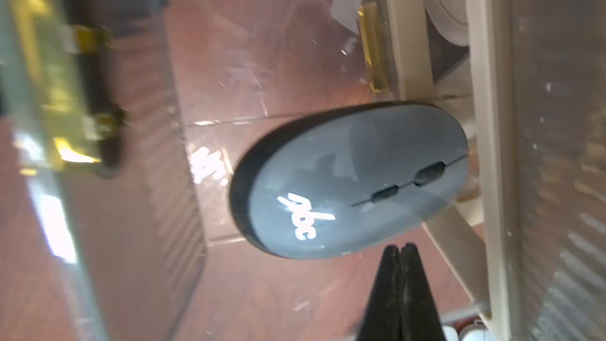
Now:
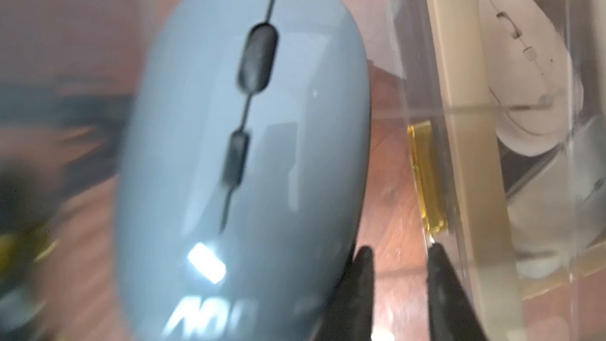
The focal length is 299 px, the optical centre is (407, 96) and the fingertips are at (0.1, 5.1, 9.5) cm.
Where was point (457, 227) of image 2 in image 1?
[395, 85]
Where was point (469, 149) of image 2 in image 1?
[403, 21]
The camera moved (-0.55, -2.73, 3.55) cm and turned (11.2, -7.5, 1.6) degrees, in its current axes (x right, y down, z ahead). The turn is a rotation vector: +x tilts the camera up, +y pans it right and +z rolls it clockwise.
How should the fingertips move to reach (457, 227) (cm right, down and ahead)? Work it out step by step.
Same point in image 1: (395, 85)
Lens distortion: small, but non-square pixels can throw off triangulation
Depth ≈ 12.0 cm
Right of the camera ≈ 2.0 cm
Down from the camera ≈ 4.9 cm
From the fingertips = (right, down, depth) − fingertips = (2.0, 4.9, 12.0) − (0.1, 5.1, 9.5) = (1.9, -0.2, 2.5) cm
Would the fingertips close on that exact spot? no
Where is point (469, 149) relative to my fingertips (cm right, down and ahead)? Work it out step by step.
Same point in image 1: (403, 21)
Lens distortion: small, but non-square pixels can throw off triangulation
Depth ≈ 11.3 cm
Right of the camera = (x − centre x) × depth / focal length = (469 − 407) × 11.3 / 299 = 2.3 cm
Down from the camera = (y − centre y) × depth / focal length = (149 − 96) × 11.3 / 299 = 2.0 cm
From the fingertips = (right, down, depth) − fingertips = (2.3, 2.0, 11.3) − (0.1, 5.1, 9.5) = (2.2, -3.1, 1.8) cm
Would the fingertips close on that exact spot? no
